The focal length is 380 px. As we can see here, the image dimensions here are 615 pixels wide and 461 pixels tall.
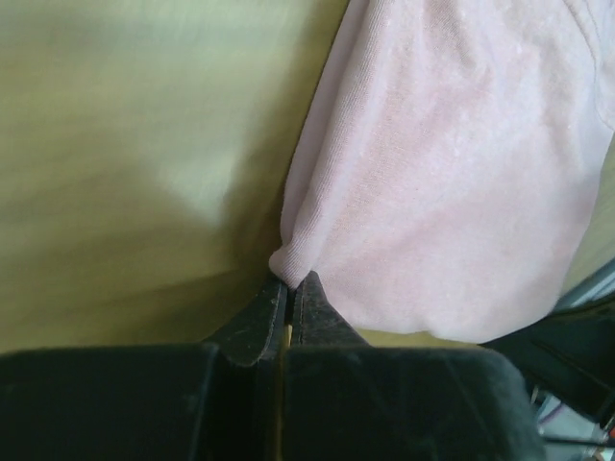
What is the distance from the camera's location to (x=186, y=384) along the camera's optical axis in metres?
0.03

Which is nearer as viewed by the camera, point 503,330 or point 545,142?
point 545,142

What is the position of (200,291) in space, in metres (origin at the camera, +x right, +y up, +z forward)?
(-0.039, -0.020, 0.134)

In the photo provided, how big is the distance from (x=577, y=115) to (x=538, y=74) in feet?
0.16

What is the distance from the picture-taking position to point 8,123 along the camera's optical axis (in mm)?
89

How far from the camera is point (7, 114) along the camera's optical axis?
0.291 feet

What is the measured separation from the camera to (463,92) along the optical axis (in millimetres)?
160

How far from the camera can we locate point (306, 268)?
5.15 inches

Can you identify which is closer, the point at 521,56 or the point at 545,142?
the point at 521,56

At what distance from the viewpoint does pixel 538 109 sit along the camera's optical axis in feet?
0.65

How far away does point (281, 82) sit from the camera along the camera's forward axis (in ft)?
0.41

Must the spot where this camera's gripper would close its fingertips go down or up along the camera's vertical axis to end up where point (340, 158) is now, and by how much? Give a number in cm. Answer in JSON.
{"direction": "up", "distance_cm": 4.2}

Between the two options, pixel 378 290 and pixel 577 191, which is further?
pixel 577 191

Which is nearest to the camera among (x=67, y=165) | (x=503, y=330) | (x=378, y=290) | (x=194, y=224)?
(x=67, y=165)

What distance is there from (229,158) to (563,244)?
248 mm

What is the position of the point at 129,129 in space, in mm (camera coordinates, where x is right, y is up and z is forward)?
(-51, 30, 104)

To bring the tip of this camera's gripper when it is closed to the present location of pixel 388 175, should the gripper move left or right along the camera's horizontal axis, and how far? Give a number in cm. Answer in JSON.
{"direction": "right", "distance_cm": 3.7}

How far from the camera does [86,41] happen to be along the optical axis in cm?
9.3

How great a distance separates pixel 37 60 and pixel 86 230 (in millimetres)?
44

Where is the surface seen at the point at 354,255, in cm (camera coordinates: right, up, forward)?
(1.8, -0.8, 15.7)

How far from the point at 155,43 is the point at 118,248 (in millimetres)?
59

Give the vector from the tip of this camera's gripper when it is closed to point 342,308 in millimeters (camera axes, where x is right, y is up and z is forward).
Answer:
(20, -15, 14)

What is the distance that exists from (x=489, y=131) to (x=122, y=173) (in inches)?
6.24

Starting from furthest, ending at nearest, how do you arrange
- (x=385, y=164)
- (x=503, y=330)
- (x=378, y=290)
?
(x=503, y=330) → (x=378, y=290) → (x=385, y=164)

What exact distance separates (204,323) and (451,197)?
0.409 ft

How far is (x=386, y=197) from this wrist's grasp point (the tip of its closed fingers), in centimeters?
4.9

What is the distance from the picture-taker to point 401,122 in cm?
14.7
